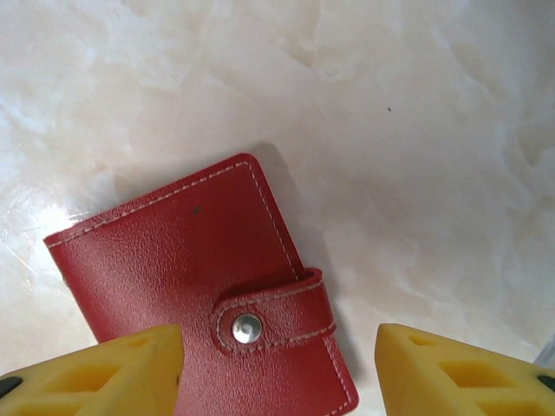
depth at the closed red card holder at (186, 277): 112 millimetres.
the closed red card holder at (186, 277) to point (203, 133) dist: 49 millimetres.
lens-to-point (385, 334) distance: 85 millimetres.
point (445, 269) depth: 128 millimetres.
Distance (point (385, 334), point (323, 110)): 73 millimetres.
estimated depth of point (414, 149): 119 millimetres.
